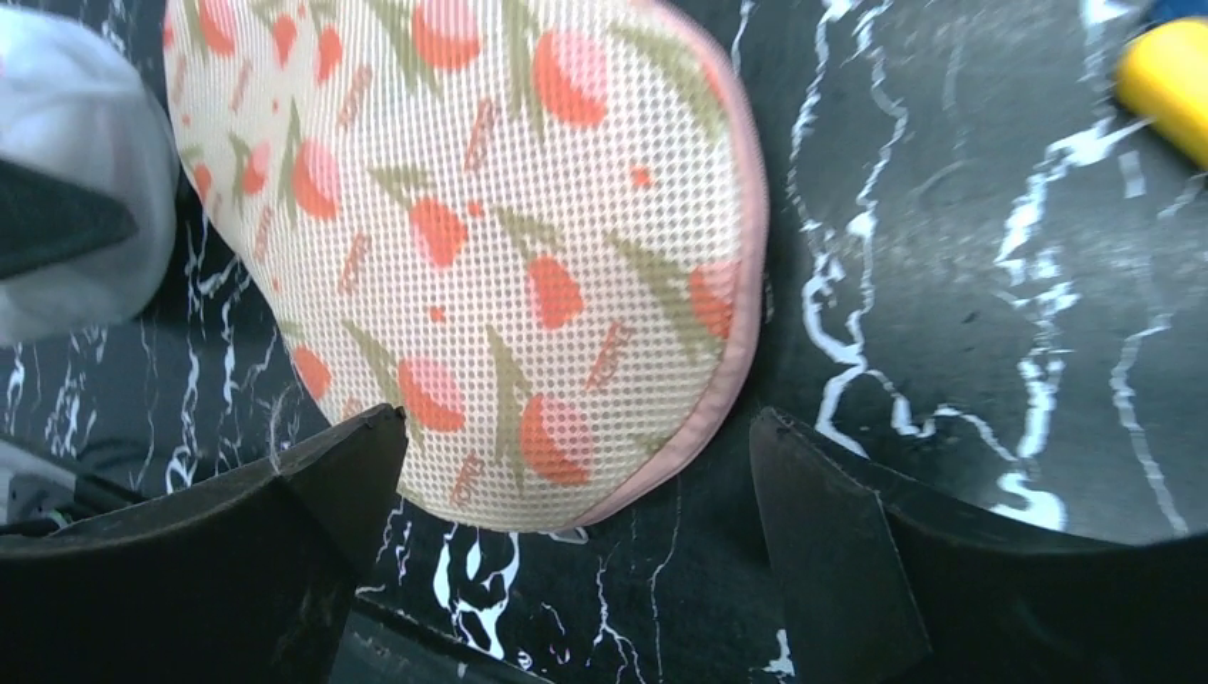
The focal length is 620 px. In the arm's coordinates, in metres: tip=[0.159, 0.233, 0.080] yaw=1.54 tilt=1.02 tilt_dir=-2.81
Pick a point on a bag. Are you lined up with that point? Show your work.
Bag: pixel (476, 164)
Spot straight below the gripper: (636, 413)
Gap right in the picture ≈ -0.044 m
Gap up in the picture ≈ 0.076 m
Picture right, in the arm's axes = (cos(yaw), sin(yaw)) = (cos(1.54), sin(1.54)) = (0.031, 1.000)
Picture up, in the arm's axes = (-sin(yaw), cos(yaw)) = (-1.000, 0.031)
Move = gap right * picture right + gap up * picture up = -0.044 * (0.031, 1.000) + 0.076 * (-1.000, 0.031) = (-0.077, -0.042) m
Target = tip + move = (0.159, 0.233) + (-0.077, -0.042) = (0.082, 0.191) m
Length of the move = sqrt((-0.077)^2 + (-0.042)^2) = 0.088 m
Lined up (within 0.02 m)? 0.088 >= 0.02, so no
